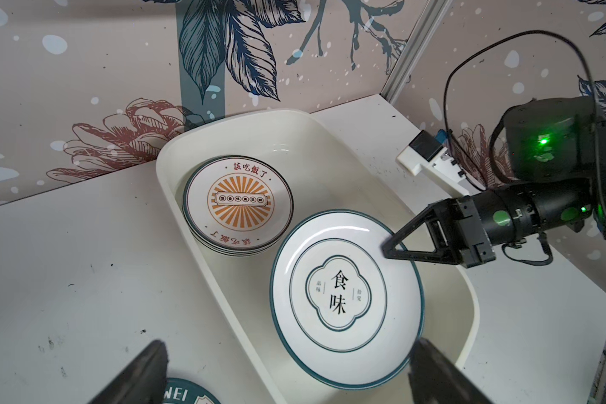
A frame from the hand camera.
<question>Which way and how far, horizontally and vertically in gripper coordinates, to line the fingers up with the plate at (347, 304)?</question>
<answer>2.9 inches right, 7.0 inches down</answer>
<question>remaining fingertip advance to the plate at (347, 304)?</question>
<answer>Around 7.2 inches</answer>
